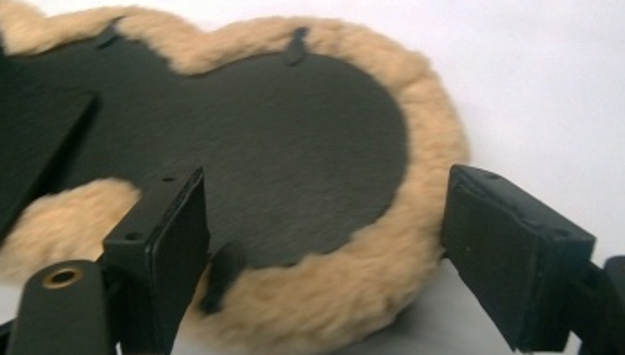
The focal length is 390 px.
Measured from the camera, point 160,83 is fifteen centimetres away.
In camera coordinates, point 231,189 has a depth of eleven centimetres.
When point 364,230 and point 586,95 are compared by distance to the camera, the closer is point 364,230.
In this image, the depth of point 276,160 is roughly twelve centimetres.
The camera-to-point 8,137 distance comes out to thirteen centimetres.
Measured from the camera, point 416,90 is fourteen centimetres away.
